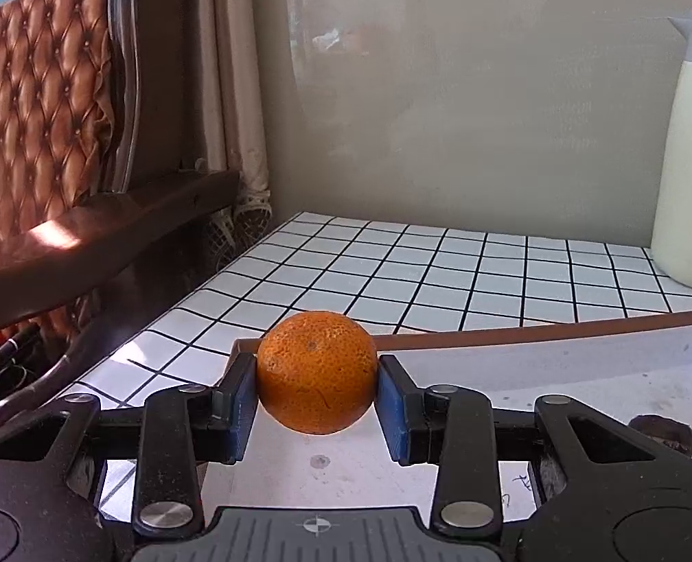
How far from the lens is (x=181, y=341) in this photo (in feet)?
1.260

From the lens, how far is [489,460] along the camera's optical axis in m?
0.077

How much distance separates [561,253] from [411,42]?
11.72 inches

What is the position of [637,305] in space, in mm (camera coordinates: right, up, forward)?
(264, -26, 413)

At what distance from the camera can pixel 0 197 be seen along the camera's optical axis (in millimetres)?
565

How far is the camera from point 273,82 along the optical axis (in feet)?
2.090

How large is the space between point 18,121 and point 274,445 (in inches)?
21.56

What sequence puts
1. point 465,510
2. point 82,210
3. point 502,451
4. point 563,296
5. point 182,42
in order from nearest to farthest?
point 465,510
point 502,451
point 563,296
point 82,210
point 182,42

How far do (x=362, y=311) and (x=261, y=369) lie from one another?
0.285 m

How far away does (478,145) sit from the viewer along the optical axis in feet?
1.907

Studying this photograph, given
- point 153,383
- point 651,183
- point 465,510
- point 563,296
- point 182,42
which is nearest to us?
point 465,510

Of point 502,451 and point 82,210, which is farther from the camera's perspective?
point 82,210

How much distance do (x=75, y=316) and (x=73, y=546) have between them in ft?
1.831

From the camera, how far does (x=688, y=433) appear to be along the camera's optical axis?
0.228 meters

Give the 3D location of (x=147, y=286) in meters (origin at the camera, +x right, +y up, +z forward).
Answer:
(-0.214, -0.008, 0.529)

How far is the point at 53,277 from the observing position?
36.9cm

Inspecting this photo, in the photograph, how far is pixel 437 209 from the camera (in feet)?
2.066

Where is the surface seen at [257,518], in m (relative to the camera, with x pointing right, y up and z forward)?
(-0.011, -0.031, 0.062)

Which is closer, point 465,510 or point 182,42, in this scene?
point 465,510

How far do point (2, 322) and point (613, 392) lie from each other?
43.8 centimetres

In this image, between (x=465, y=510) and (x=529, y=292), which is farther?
(x=529, y=292)

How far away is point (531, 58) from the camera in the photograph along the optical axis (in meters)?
0.518

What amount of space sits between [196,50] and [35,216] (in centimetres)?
29.0
